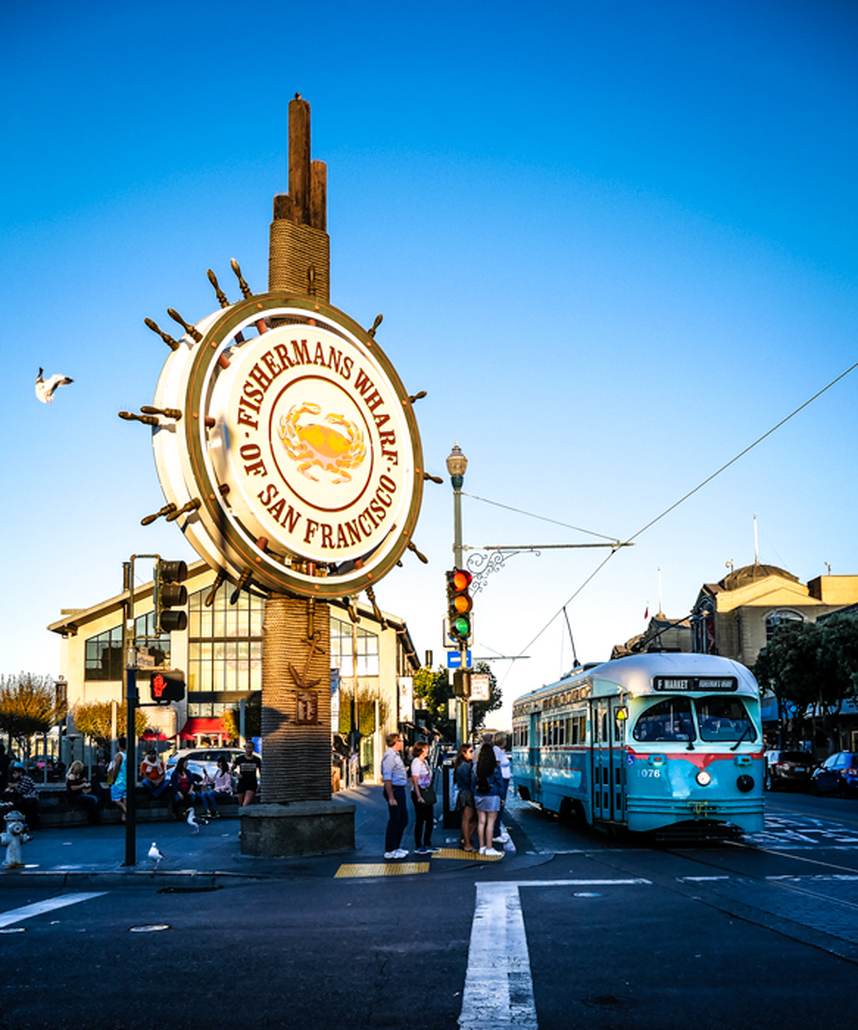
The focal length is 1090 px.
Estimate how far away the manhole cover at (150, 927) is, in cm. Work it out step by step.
Edges: (130, 929), (170, 927)
Real size ≈ 35.3 cm
Apparent size = sqrt((170 - 130)^2 + (929 - 927)^2) = 40 px
Distance = focal length * real size / apparent size = 1090 * 35.3 / 40 = 961.9 cm
